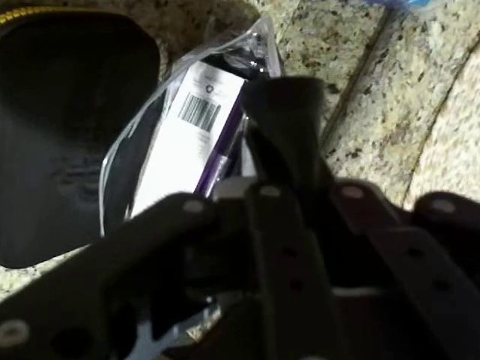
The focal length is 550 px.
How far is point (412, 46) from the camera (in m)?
0.364
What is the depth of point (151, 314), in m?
0.115
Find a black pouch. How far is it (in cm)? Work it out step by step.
Position in the image: (62, 61)
Edge pixels: (49, 258), (67, 8)
Span in the image = √((67 − 49)² + (258 − 8)²) = 251 px
Actual span ≈ 13.3 cm
Distance from the camera = focal length × actual span ÷ span in the image = 550 × 13.3 ÷ 251 = 29.1 cm
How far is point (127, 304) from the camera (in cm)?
9.9
